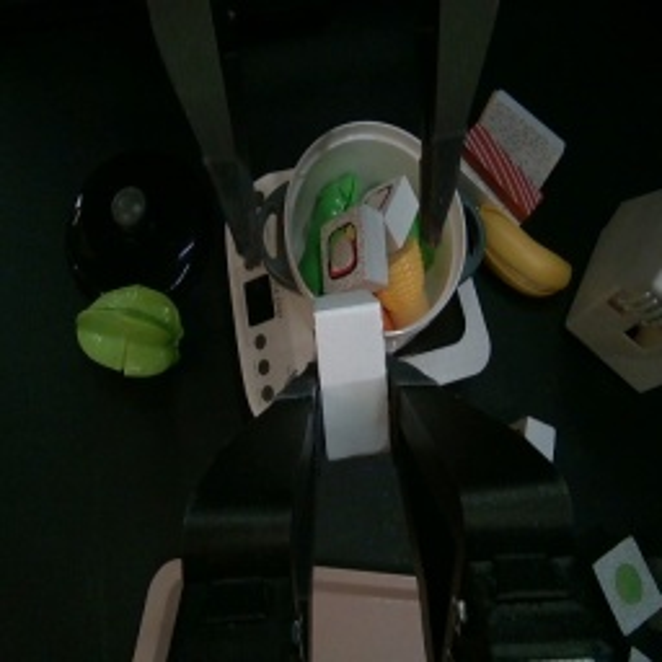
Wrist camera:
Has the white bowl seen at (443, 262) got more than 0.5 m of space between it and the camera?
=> No
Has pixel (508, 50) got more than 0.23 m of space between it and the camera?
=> Yes
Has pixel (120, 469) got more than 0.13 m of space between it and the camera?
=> Yes
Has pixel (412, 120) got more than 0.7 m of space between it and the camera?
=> No
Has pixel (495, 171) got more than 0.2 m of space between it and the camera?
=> Yes
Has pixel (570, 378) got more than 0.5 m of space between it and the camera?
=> No
